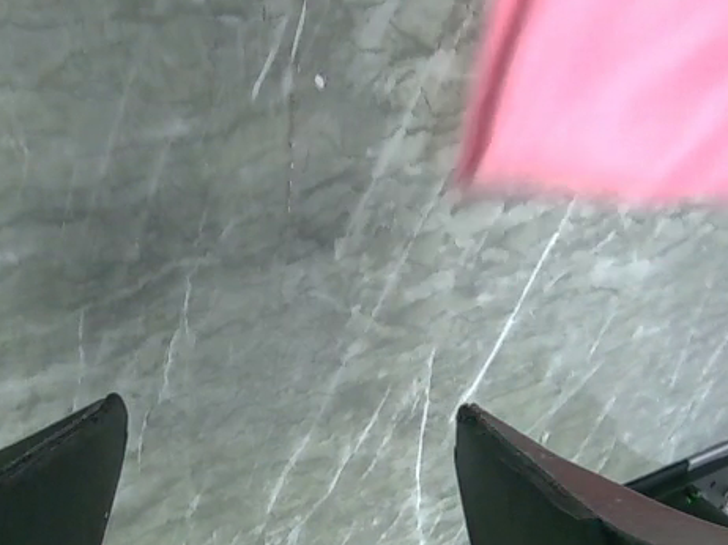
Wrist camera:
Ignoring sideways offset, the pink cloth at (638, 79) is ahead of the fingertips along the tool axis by 158 millimetres.
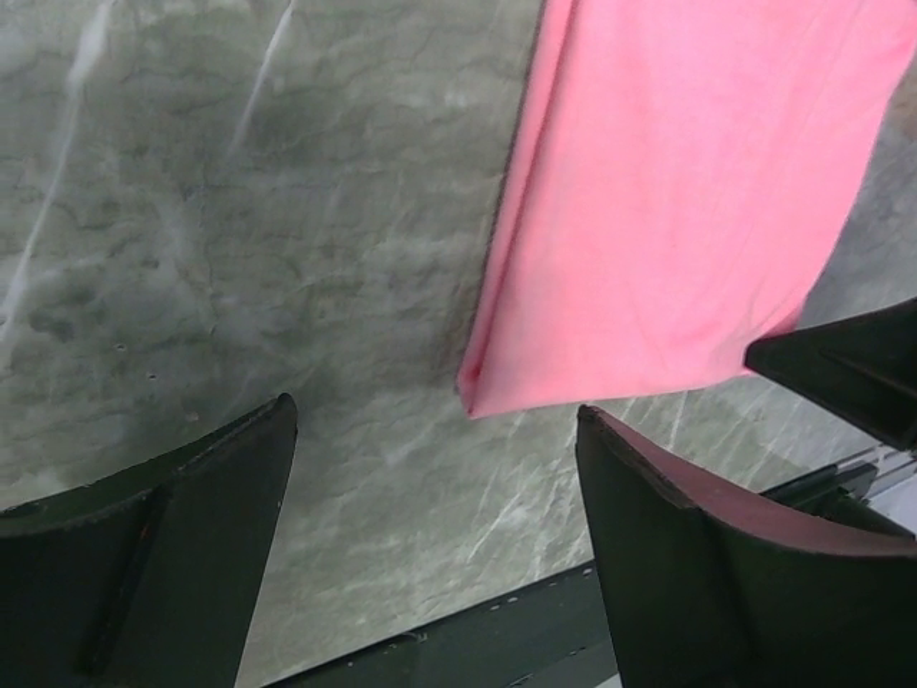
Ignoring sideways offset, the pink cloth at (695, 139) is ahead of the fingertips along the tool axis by 107 millimetres.
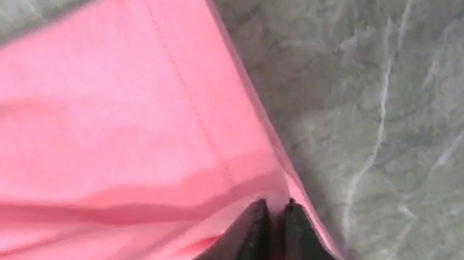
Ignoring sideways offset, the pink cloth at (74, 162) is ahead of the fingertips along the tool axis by 30 millimetres.
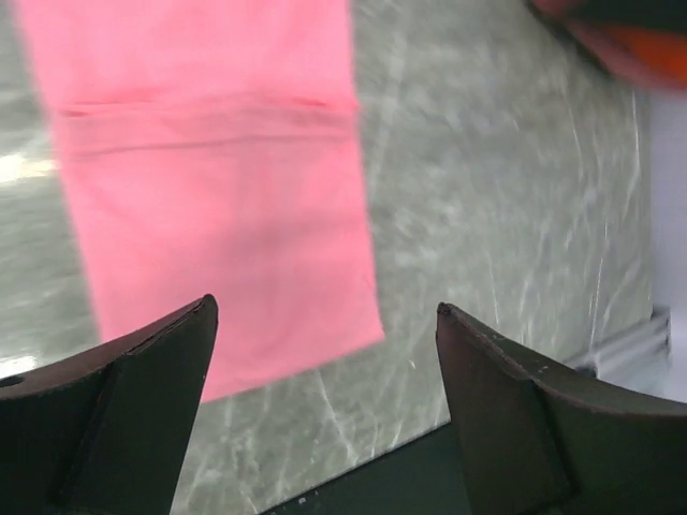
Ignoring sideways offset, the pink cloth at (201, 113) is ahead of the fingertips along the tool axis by 176 millimetres.
